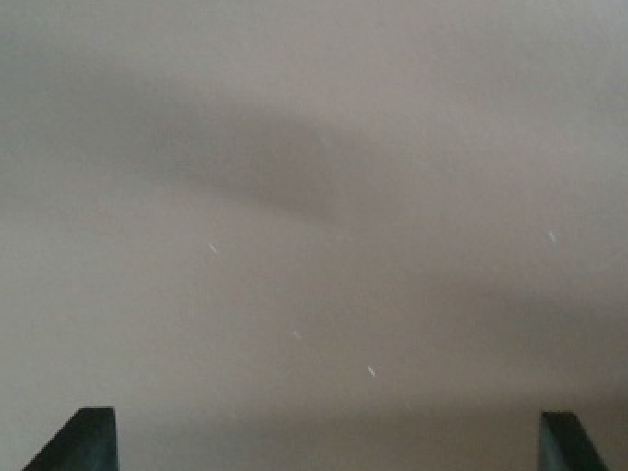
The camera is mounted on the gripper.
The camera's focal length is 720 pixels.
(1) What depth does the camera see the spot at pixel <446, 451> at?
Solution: 32.6cm
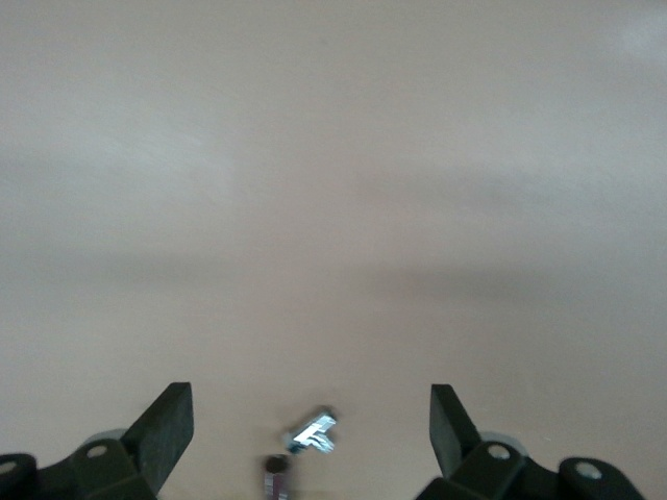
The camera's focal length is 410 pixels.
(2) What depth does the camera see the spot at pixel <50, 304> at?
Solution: 40.7cm
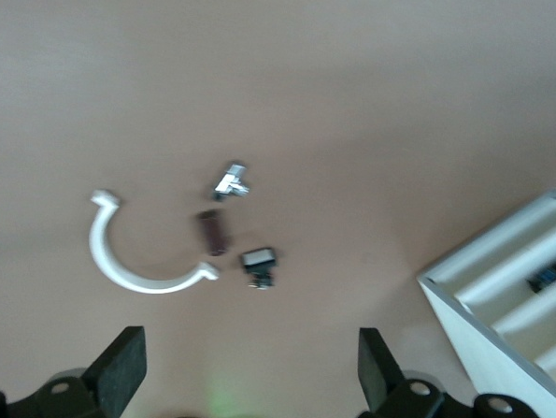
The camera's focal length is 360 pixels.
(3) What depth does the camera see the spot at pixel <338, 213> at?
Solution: 56.2cm
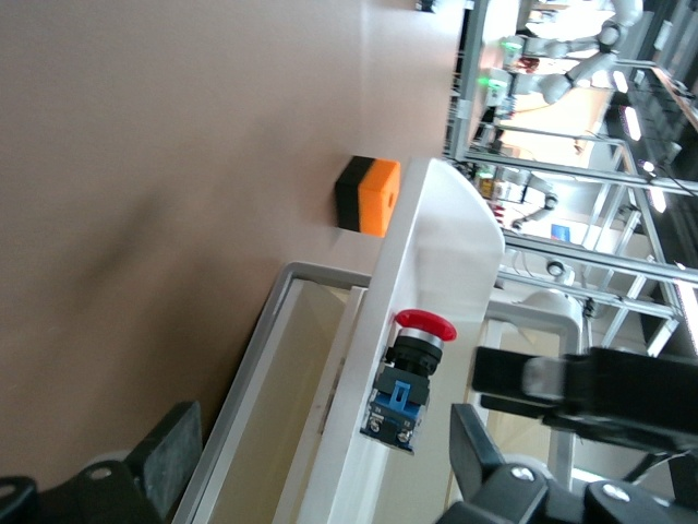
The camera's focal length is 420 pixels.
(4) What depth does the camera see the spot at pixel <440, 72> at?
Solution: 104.2cm
